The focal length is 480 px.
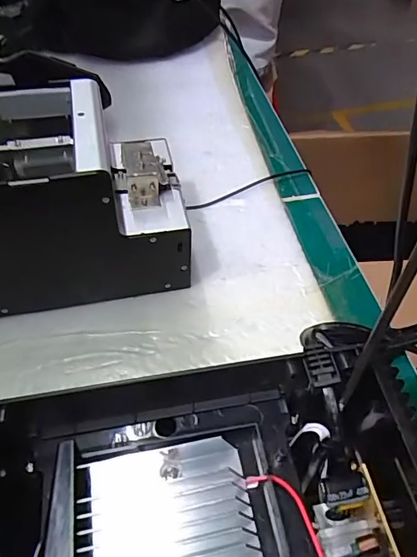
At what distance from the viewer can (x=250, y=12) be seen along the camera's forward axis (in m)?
1.056

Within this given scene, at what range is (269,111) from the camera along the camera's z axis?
0.638 m

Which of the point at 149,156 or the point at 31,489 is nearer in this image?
the point at 31,489

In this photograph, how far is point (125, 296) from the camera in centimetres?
42.2

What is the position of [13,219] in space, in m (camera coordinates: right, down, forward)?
(-0.134, -0.041, 0.334)

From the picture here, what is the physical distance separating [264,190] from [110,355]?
9.42 inches

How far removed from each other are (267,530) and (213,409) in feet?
0.200

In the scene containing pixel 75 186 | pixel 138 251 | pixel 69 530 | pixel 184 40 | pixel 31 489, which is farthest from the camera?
pixel 184 40

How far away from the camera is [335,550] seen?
0.237 meters

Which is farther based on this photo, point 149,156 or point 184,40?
point 184,40

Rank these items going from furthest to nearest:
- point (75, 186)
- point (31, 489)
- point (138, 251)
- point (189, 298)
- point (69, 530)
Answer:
1. point (189, 298)
2. point (138, 251)
3. point (75, 186)
4. point (31, 489)
5. point (69, 530)

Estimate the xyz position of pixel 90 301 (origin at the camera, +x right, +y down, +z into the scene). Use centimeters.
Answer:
(-10.1, 1.9, 41.8)

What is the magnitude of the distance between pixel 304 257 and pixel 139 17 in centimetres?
44.2

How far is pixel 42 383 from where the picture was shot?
0.373m

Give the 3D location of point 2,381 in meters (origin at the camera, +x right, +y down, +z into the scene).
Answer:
(-0.155, 0.077, 0.374)

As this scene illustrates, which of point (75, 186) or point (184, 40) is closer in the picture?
point (75, 186)

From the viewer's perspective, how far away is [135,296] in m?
0.424

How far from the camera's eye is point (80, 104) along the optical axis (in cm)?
37.2

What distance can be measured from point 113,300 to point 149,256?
59 millimetres

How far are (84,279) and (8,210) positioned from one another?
92mm

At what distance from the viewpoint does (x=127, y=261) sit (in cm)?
39.0

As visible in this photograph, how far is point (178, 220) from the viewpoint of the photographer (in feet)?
1.255

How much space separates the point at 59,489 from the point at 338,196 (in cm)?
118.5
